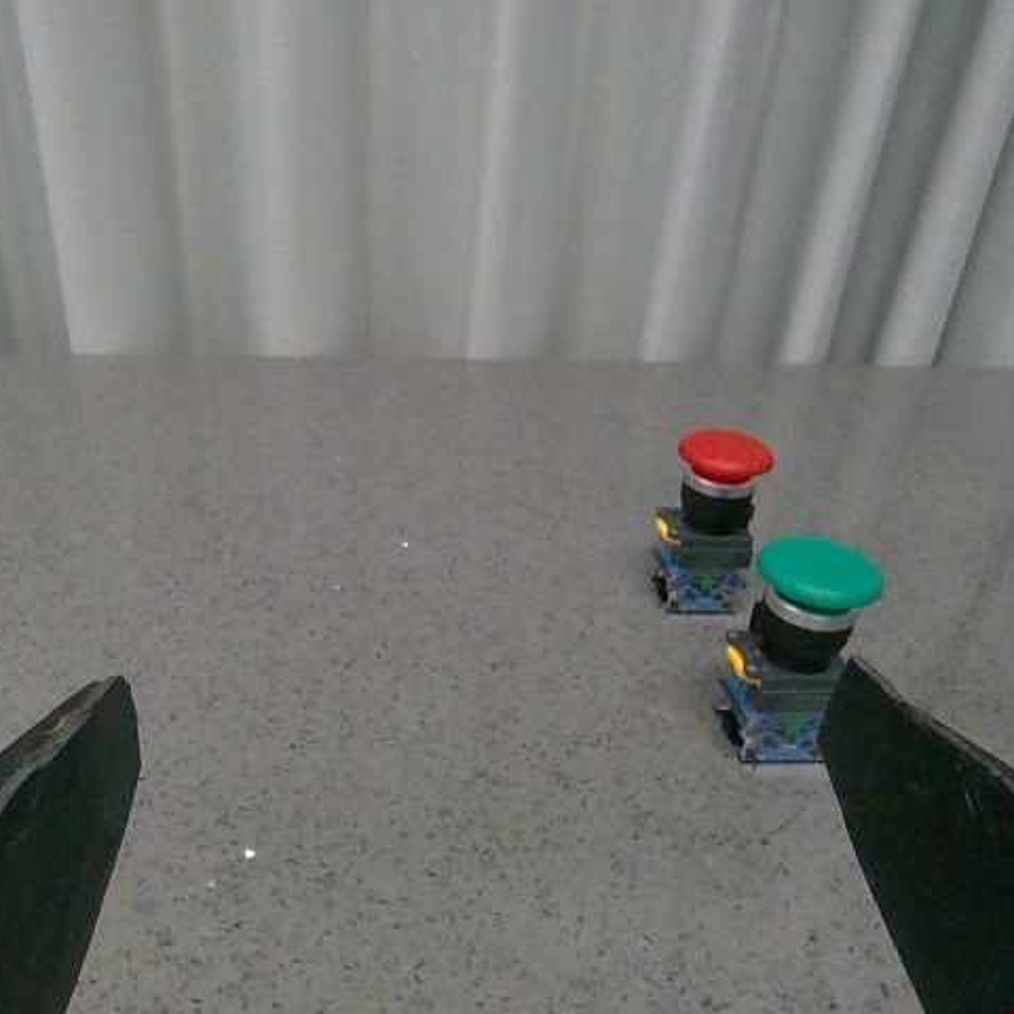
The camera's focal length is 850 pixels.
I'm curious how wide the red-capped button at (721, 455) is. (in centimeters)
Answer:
4
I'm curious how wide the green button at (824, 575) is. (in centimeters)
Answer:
4
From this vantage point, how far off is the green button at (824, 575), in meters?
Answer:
0.27
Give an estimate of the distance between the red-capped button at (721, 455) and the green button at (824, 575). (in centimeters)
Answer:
9
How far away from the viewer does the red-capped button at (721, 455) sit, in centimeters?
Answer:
34
